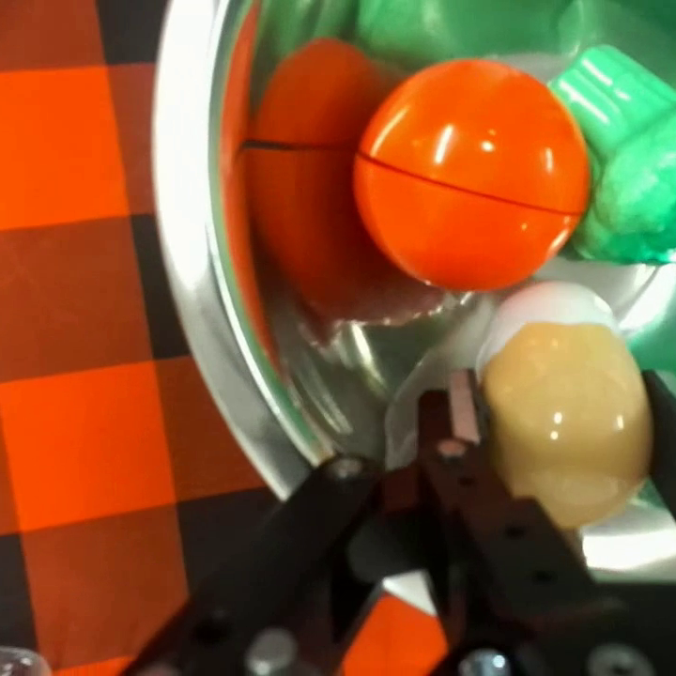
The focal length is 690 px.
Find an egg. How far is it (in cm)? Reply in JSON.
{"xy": [561, 378], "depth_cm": 14.7}
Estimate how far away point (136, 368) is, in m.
0.188
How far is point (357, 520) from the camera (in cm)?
10.7
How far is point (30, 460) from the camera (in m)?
0.184
